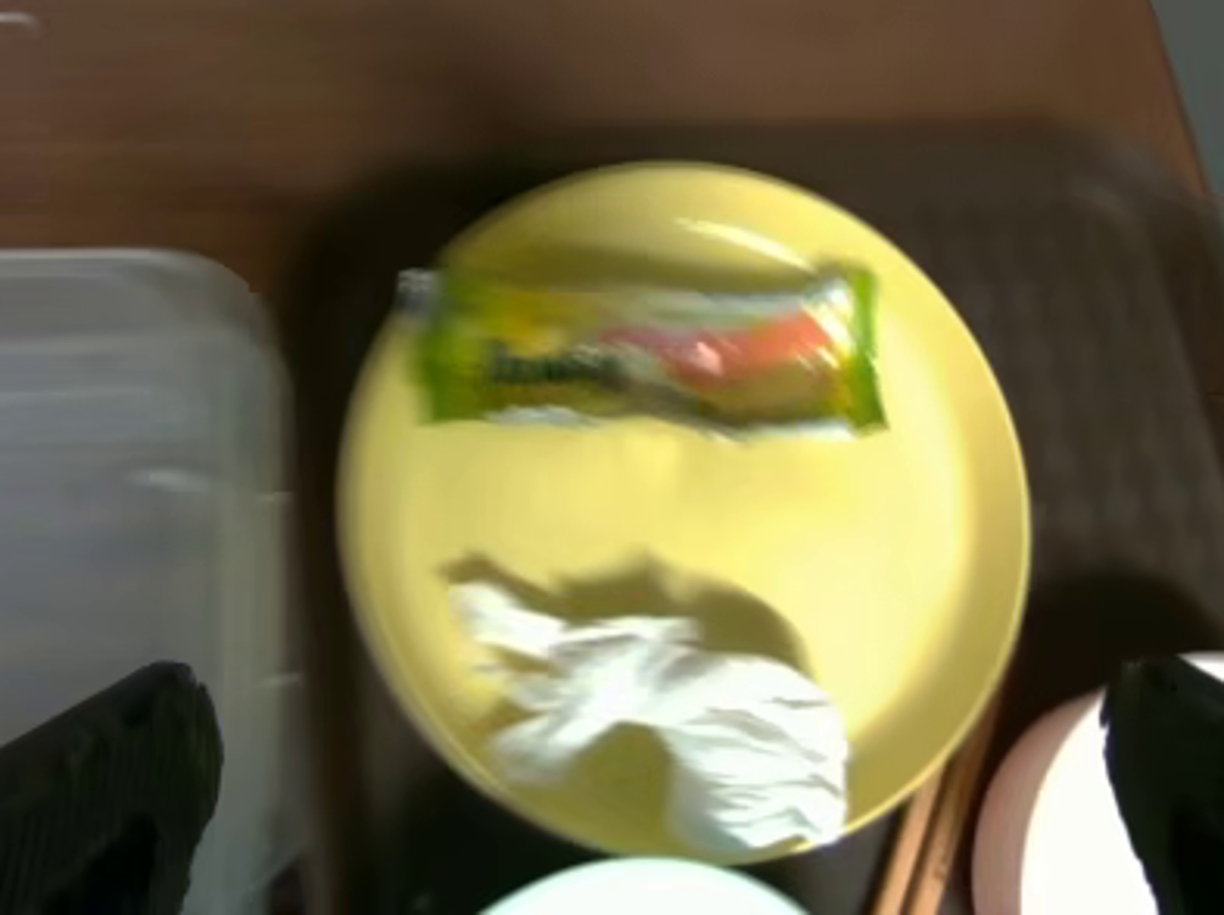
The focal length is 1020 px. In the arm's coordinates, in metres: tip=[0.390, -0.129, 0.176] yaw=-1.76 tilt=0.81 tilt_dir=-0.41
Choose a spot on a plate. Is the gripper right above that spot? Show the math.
Plate: at (830, 546)
Spot straight below the gripper: (494, 705)
Gap right in the image ~ 0.094 m
Gap up in the image ~ 0.045 m
Image right, in the arm's axes = (cos(yaw), sin(yaw)) = (cos(-1.76), sin(-1.76)) = (-0.188, -0.982)
Image up, in the arm's axes = (-sin(yaw), cos(yaw)) = (0.982, -0.188)
Move = gap right * image right + gap up * image up = 0.094 * (-0.188, -0.982) + 0.045 * (0.982, -0.188) = (0.027, -0.101) m
New position = tip + move = (0.390, -0.129) + (0.027, -0.101) = (0.417, -0.230) m
Length of the move = sqrt(0.027**2 + (-0.101)**2) = 0.105 m
Lined up (within 0.02 m)? 0.105 >= 0.02, so no
